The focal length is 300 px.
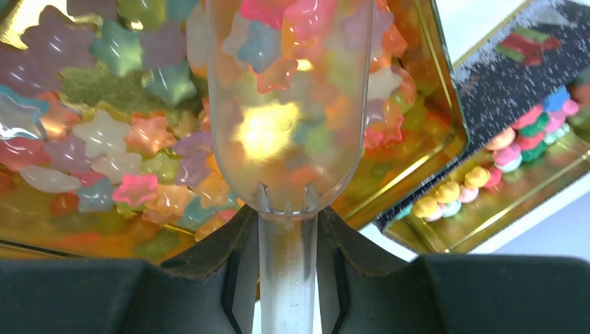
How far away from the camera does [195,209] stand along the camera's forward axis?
7.05 inches

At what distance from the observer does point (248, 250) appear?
0.096 meters

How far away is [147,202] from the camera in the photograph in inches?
6.29

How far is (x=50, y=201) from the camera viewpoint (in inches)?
5.20

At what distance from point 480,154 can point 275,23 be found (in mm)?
245

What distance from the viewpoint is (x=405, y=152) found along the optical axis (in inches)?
7.32

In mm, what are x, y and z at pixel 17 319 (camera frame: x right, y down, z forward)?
(-27, 15, 29)

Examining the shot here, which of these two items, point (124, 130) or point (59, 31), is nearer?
point (59, 31)

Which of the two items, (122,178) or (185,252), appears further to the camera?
(122,178)

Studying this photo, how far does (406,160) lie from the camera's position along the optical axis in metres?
0.182

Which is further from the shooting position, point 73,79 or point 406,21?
point 406,21

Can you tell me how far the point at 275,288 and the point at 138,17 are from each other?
0.377ft

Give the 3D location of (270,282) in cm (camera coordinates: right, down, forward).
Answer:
(-0.9, 4.8, 12.4)

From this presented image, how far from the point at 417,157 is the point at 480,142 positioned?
1.32 inches

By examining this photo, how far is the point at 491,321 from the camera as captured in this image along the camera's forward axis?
0.096 ft

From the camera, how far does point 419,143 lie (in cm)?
18.0

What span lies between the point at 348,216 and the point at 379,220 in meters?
0.019

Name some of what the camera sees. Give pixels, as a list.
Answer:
- clear plastic scoop (289, 104)
